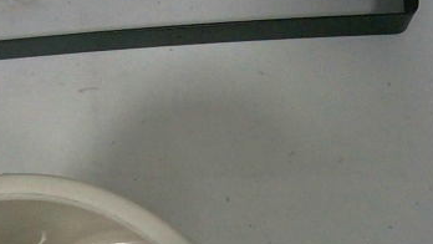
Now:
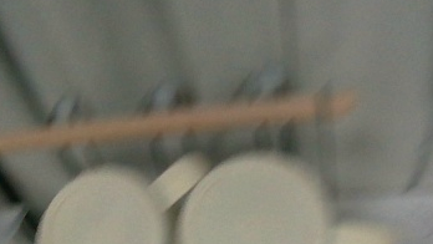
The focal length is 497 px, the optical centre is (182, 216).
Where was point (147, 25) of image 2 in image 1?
out of view
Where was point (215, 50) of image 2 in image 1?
out of view
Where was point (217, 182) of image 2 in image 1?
out of view
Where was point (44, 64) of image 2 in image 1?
out of view
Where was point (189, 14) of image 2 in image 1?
out of view
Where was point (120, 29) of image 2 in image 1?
out of view
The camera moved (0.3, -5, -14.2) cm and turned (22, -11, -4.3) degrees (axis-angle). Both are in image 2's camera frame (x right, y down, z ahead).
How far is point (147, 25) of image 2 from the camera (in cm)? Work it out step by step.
In image 1: out of view, so can't triangulate
Depth ≈ 29.5 cm
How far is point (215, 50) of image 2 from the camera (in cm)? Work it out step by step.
In image 1: out of view, so can't triangulate
Depth ≈ 30.2 cm
